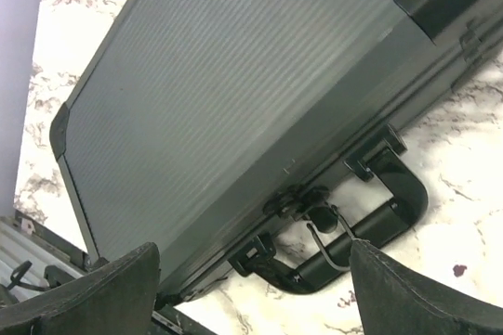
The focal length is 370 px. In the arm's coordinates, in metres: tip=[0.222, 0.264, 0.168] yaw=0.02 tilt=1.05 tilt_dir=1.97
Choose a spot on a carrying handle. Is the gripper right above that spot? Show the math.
Carrying handle: pixel (397, 215)
Going straight down, the gripper lands at: (373, 238)
Error right in the picture ~ 0.024 m
Error up in the picture ~ 0.016 m
Picture right, in the arm's axes = (cos(yaw), sin(yaw)) = (cos(0.02), sin(0.02)) = (1.000, 0.020)
Picture up, in the arm's axes = (-sin(yaw), cos(yaw)) = (-0.020, 1.000)
Move = error right * picture right + error up * picture up = 0.024 * (1.000, 0.020) + 0.016 * (-0.020, 1.000) = (0.024, 0.016) m
New position = tip + move = (0.222, 0.264) + (0.024, 0.016) = (0.246, 0.280) m
Length of the move = sqrt(0.024**2 + 0.016**2) = 0.029 m
Lined up (within 0.02 m)? 0.029 >= 0.02, so no
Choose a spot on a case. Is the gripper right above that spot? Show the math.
Case: pixel (230, 98)
Going straight down, the gripper lands at: (373, 238)
Error right in the picture ~ -0.052 m
Error up in the picture ~ 0.089 m
Picture right, in the arm's axes = (cos(yaw), sin(yaw)) = (cos(0.02), sin(0.02)) = (1.000, 0.020)
Picture up, in the arm's axes = (-sin(yaw), cos(yaw)) = (-0.020, 1.000)
Move = error right * picture right + error up * picture up = -0.052 * (1.000, 0.020) + 0.089 * (-0.020, 1.000) = (-0.054, 0.088) m
New position = tip + move = (0.222, 0.264) + (-0.054, 0.088) = (0.168, 0.352) m
Length of the move = sqrt((-0.054)**2 + 0.088**2) = 0.103 m
Lined up (within 0.02 m)? 0.103 >= 0.02, so no
